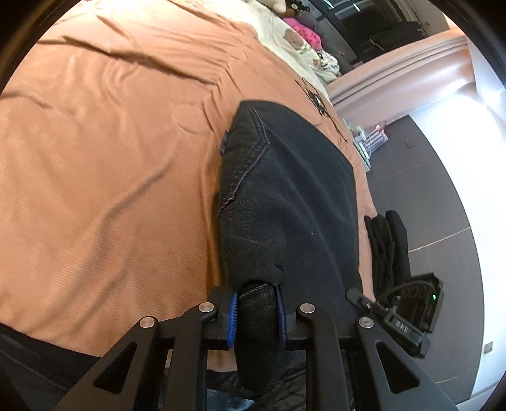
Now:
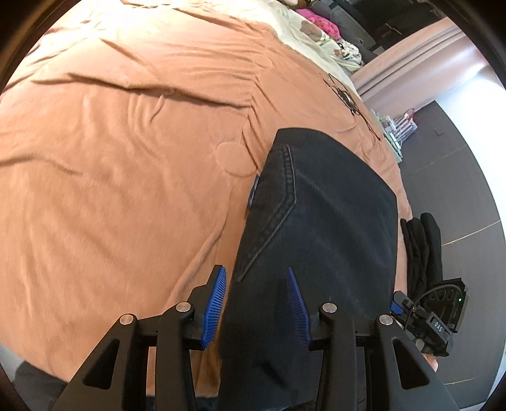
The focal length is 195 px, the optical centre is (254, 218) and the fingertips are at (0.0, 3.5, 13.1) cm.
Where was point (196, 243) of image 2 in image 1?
[135, 176]
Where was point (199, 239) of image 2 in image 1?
[138, 173]
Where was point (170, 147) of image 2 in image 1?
[132, 99]
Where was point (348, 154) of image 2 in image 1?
[307, 125]
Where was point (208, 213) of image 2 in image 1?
[153, 154]
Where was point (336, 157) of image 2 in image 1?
[296, 125]
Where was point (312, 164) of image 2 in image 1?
[275, 124]
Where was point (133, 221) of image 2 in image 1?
[83, 148]
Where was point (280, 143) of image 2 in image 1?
[245, 107]
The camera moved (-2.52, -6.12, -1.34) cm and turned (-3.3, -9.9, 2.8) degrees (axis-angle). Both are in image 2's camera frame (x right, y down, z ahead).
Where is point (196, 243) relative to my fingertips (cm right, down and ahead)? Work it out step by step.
In image 1: (135, 176)
Lens distortion: too large to triangulate
Estimated depth ≈ 16.5 cm
Right of the camera = (x - centre x) · depth / focal length = (196 - 254) · 16.5 / 195 = -4.9 cm
Down from the camera = (y - centre y) · depth / focal length = (243 - 218) · 16.5 / 195 = 2.1 cm
From the fingertips = (right, down, depth) - fingertips = (-4.9, 2.1, 16.5) - (0.0, 3.5, 13.1) = (-4.9, -1.4, 3.4) cm
Between the fingers? no
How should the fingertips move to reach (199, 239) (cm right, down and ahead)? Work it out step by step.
In image 1: (138, 173)
Lens distortion: too large to triangulate
Estimated depth ≈ 16.7 cm
Right of the camera ≈ -4.9 cm
Down from the camera ≈ 1.9 cm
From the fingertips = (right, down, depth) - fingertips = (-4.9, 1.9, 16.7) - (0.0, 3.5, 13.1) = (-4.9, -1.6, 3.6) cm
Between the fingers? no
